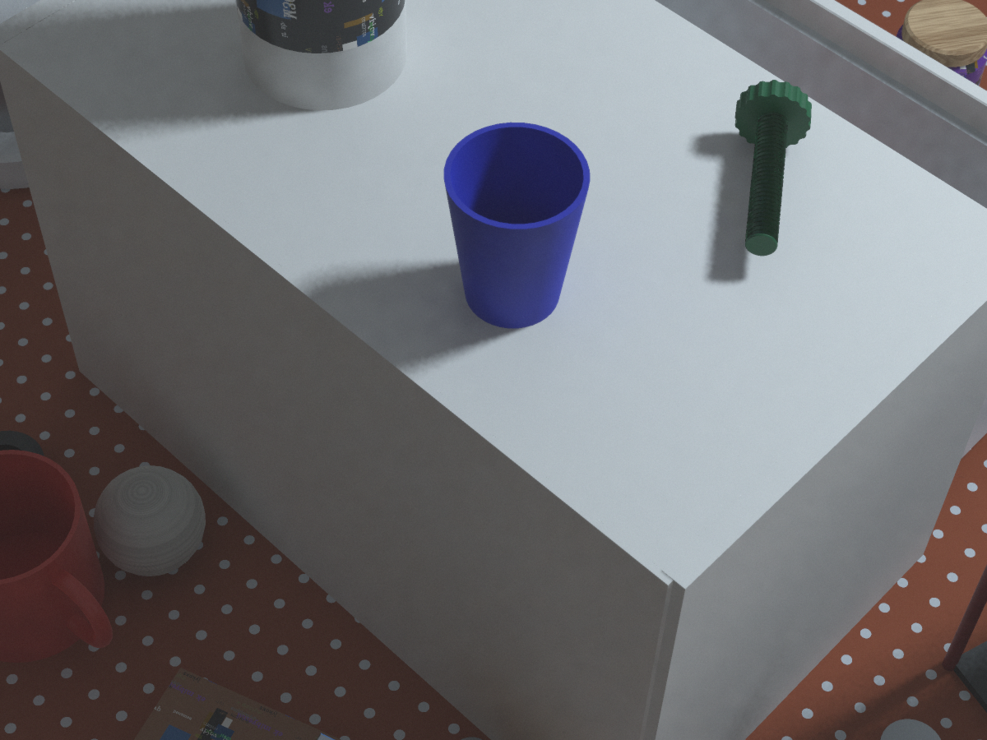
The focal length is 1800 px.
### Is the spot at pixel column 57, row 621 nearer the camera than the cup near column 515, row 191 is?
No

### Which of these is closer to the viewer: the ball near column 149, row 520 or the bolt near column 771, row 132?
The bolt

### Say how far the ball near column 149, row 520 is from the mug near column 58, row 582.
Approximately 6.9cm

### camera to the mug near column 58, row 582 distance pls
Approximately 101.3cm

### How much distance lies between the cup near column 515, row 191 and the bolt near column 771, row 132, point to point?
Approximately 14.3cm

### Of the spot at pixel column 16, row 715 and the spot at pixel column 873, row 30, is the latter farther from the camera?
Yes

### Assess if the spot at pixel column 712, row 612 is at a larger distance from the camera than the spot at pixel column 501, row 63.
No

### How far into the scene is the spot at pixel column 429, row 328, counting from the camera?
Approximately 85.3cm

